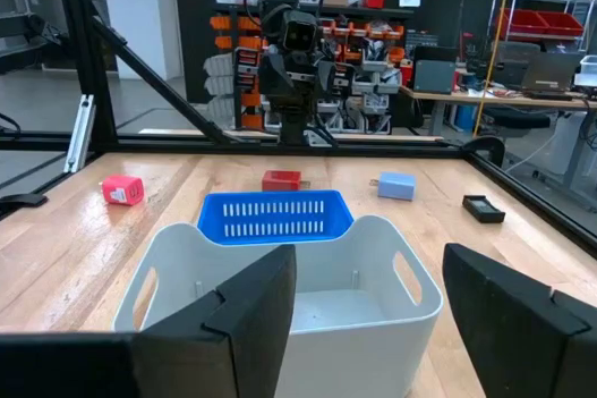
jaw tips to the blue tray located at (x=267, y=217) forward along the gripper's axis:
11.5 inches
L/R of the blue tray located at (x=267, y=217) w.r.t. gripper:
left
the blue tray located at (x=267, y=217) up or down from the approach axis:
down
